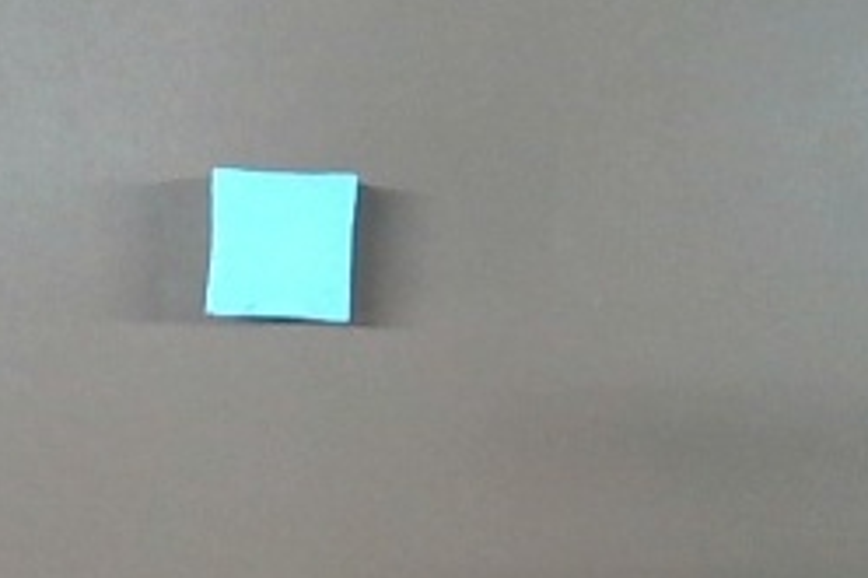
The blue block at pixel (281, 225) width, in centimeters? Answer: Somewhere near 5.7 cm.
